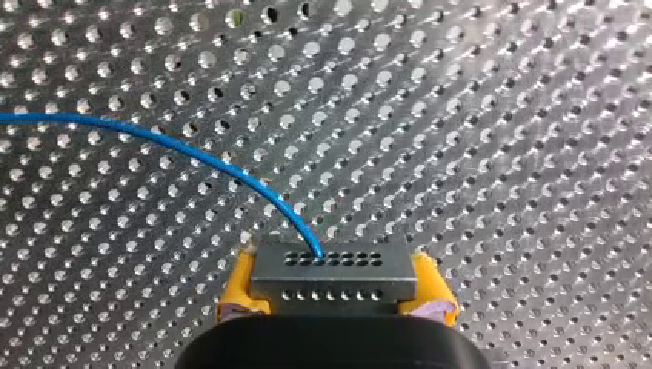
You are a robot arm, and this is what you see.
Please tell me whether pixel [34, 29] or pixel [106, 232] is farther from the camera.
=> Pixel [106, 232]
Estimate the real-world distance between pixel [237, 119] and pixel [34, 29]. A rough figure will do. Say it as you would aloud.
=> One hundred twenty-two millimetres
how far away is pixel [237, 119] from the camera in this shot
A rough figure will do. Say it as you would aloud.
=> Two hundred eighty-one millimetres
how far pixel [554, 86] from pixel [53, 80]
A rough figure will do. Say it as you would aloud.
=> Two hundred ninety-three millimetres
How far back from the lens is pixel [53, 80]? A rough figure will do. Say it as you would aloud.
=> Two hundred seventy-four millimetres
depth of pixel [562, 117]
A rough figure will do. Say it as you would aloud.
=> Two hundred seventy-six millimetres
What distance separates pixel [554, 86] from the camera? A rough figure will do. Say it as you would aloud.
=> Two hundred sixty-nine millimetres
